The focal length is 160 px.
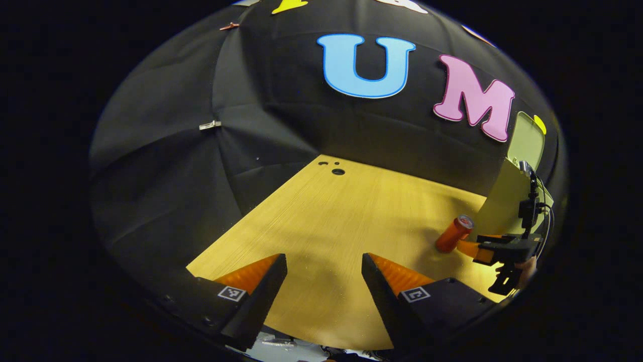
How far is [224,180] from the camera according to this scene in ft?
2.05

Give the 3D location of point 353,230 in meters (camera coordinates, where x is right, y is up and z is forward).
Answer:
(0.080, -0.131, 0.392)

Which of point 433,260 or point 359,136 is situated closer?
point 433,260

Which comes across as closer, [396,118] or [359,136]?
[396,118]

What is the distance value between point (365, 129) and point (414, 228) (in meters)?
0.44

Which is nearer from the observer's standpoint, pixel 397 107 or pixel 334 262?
pixel 334 262

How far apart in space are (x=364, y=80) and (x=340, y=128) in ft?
0.81

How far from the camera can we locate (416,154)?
555mm

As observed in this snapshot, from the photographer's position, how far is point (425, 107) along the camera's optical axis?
16.12 inches

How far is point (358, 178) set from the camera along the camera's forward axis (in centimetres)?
62.3

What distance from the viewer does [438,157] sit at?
51.6 cm

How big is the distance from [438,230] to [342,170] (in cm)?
46.1

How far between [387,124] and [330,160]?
334 millimetres

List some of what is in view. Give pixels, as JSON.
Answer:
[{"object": "lid", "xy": [526, 141]}]

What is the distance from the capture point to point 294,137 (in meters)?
0.70

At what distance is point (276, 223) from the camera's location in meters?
0.40

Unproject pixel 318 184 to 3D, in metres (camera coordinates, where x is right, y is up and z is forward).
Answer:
(-0.012, 0.005, 0.577)

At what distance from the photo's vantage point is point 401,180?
624 millimetres
